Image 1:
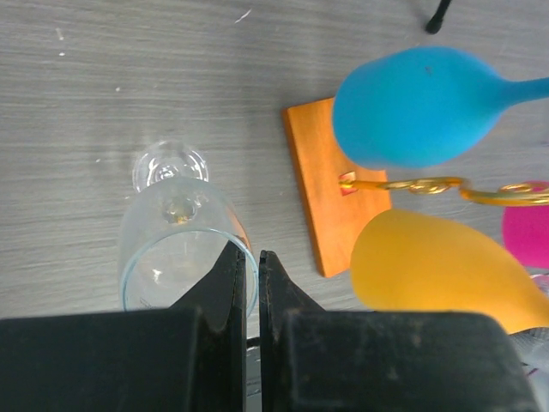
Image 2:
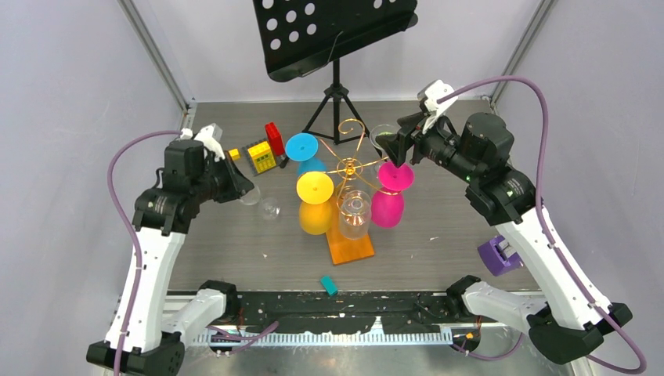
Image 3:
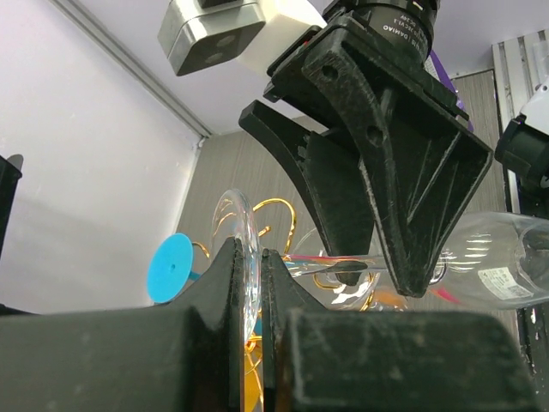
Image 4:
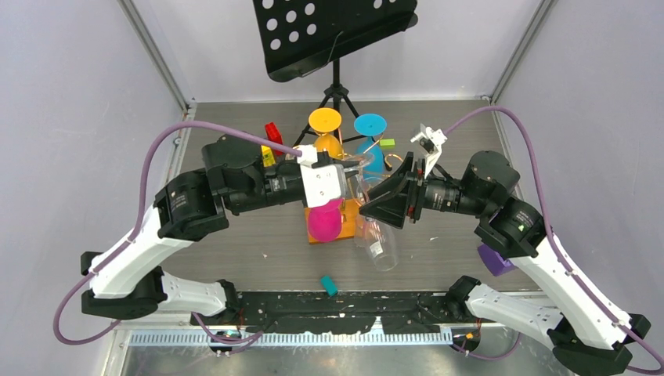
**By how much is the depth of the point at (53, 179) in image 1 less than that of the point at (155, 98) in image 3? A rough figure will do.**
60 cm.

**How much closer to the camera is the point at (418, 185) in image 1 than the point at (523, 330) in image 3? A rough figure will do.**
13 cm.

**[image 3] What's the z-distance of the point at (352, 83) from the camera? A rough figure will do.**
15 cm.

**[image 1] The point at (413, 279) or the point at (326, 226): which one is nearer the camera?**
The point at (413, 279).

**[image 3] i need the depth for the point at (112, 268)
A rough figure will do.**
80 cm.

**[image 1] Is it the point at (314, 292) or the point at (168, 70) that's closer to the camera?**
The point at (168, 70).

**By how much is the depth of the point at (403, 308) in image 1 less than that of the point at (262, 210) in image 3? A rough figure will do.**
57 cm.

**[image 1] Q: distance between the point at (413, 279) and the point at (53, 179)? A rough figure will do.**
33 cm.

